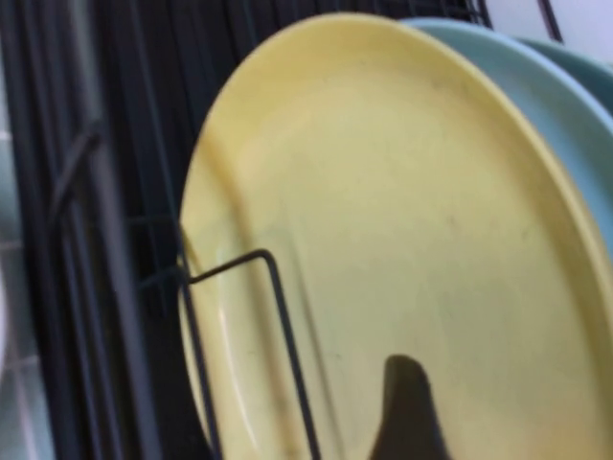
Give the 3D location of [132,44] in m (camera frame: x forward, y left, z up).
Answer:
(0.290, 0.083, 0.096)

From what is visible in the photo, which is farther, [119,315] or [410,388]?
[119,315]

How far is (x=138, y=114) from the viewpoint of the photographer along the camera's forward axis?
11.12 inches

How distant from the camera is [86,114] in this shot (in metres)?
0.157

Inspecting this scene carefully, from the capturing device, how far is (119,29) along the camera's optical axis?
0.288m

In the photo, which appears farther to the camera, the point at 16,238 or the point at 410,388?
the point at 16,238

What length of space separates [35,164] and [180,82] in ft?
0.285

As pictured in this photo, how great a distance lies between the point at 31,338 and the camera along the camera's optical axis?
245 mm

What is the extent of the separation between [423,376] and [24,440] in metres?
0.196

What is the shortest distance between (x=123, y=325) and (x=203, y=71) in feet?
0.635

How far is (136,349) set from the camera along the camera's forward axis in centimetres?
14.7

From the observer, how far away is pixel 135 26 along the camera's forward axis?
0.293 m

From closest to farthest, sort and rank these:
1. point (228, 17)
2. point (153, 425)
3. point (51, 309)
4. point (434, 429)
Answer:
point (434, 429), point (153, 425), point (51, 309), point (228, 17)

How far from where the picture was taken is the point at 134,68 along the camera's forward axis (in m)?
0.287

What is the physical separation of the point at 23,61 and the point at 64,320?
0.383ft

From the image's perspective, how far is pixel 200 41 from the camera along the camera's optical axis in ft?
1.023

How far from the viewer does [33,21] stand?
0.838 ft

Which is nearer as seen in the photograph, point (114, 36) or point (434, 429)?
point (434, 429)

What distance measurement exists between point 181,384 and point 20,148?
0.410 feet

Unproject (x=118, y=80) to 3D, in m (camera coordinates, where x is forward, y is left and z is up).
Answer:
(0.281, 0.087, 0.076)

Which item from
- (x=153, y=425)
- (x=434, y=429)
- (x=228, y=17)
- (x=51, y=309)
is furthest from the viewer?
(x=228, y=17)

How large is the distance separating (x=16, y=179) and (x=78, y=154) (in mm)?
112

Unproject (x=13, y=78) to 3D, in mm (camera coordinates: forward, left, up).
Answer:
(257, 126, 70)
